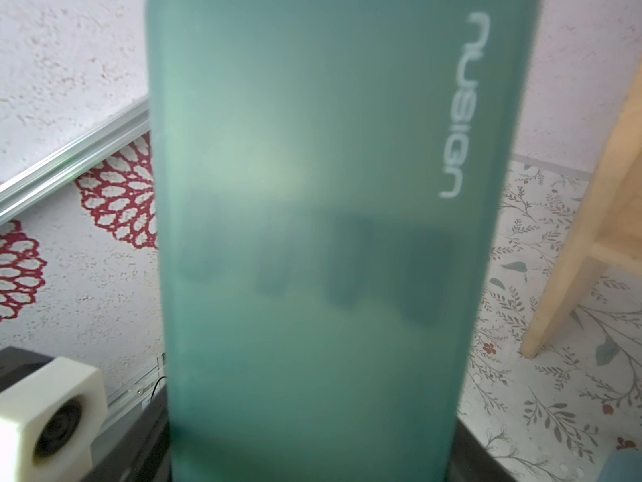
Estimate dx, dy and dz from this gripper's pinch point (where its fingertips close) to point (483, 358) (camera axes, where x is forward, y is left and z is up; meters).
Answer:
(0.286, -0.221, -0.095)

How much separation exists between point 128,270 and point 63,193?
0.14m

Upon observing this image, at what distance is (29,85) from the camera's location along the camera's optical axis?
26.5 cm

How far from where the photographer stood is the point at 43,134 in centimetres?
28.9

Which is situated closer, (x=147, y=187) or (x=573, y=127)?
(x=147, y=187)

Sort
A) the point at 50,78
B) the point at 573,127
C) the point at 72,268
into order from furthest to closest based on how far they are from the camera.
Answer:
the point at 573,127
the point at 72,268
the point at 50,78

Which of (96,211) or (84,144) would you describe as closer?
(84,144)

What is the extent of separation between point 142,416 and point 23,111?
396 millimetres

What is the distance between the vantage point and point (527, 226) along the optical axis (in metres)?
0.48

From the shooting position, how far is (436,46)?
0.05 metres

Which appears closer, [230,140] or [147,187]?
[230,140]

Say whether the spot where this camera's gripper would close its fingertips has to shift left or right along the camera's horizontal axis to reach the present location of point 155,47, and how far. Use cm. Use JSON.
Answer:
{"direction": "left", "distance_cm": 2.4}

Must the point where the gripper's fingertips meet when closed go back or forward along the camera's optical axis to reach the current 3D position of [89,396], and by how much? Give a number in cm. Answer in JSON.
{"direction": "forward", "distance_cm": 2.1}

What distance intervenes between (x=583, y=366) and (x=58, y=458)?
1.587 ft

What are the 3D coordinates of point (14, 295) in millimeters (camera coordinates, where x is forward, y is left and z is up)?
(345, 442, -73)

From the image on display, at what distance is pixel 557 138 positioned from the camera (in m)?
0.50

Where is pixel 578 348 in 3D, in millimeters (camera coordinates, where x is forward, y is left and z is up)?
(362, -309, -121)

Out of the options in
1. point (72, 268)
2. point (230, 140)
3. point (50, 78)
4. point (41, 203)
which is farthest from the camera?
point (72, 268)

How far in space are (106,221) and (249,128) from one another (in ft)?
1.46

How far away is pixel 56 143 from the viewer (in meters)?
0.30

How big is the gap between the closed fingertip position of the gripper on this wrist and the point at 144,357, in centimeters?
57.6

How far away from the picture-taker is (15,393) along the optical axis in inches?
3.81

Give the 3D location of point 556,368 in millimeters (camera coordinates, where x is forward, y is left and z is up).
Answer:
(356, -279, -142)

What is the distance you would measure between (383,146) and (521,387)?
0.42 m

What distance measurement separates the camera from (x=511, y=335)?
15.36 inches

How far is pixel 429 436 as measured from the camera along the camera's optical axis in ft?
0.22

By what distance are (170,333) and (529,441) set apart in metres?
0.41
